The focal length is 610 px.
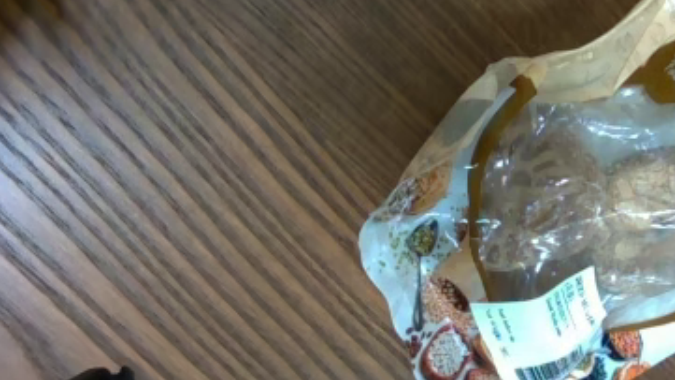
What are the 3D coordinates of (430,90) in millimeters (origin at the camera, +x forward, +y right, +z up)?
(185, 29, 30)

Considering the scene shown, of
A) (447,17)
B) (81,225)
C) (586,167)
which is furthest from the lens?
(81,225)

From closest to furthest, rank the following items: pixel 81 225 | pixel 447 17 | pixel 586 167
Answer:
pixel 586 167 < pixel 447 17 < pixel 81 225

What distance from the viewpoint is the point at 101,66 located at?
0.614 feet

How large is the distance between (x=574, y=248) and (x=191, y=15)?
0.127 metres

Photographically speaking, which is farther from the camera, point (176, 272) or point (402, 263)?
point (176, 272)

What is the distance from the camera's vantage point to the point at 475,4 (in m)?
0.178

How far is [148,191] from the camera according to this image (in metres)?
0.197

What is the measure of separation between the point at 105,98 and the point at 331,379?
11.5cm

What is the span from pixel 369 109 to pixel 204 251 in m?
0.069

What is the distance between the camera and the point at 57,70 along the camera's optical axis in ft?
0.616

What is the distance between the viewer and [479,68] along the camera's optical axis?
183mm

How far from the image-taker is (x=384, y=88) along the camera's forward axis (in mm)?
186

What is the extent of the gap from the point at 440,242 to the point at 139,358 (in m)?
0.110

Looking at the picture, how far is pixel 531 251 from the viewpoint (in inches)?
6.32

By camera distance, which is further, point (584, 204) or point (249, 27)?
point (249, 27)

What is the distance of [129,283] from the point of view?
0.205 m

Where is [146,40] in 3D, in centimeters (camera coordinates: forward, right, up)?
(18.5, -5.4, 4.3)

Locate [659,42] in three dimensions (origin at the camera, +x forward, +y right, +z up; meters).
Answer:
(0.166, 0.094, 0.044)

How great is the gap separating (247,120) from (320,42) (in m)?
0.032

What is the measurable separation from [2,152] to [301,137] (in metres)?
0.088

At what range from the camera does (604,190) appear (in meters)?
0.155

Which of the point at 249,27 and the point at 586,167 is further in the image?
the point at 249,27
